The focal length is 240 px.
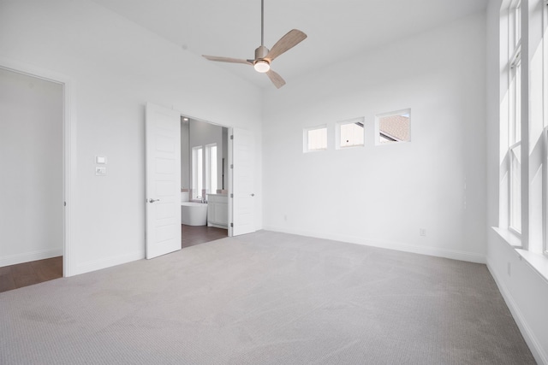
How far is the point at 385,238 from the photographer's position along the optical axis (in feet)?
13.7

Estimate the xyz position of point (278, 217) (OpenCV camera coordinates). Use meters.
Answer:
(0.11, 0.84, 5.69)

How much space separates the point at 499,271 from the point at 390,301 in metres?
1.39

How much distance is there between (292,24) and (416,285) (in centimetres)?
393

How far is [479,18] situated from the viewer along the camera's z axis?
338 cm

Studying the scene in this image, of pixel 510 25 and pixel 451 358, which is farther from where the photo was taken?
pixel 510 25

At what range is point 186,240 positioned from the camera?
4789 mm

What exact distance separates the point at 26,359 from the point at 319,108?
514 cm

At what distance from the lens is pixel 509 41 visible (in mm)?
2625

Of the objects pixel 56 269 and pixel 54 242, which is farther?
pixel 54 242

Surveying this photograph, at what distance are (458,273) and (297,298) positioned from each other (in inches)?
87.1

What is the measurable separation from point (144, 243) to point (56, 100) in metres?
2.74

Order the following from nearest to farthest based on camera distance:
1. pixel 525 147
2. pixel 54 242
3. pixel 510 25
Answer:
pixel 525 147, pixel 510 25, pixel 54 242

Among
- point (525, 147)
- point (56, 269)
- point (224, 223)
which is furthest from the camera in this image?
point (224, 223)

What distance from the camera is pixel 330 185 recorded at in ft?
15.9

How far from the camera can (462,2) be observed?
3.19 metres

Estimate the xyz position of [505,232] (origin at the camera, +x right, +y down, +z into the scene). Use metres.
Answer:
(2.47, 0.53, 2.52)

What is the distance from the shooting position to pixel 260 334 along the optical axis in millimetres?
1807

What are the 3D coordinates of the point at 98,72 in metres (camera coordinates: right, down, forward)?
(-2.39, -1.50, 3.21)

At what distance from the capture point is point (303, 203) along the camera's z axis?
525 centimetres

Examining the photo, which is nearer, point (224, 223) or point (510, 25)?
point (510, 25)

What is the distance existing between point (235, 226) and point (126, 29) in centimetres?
391

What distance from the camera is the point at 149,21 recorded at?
11.7 feet
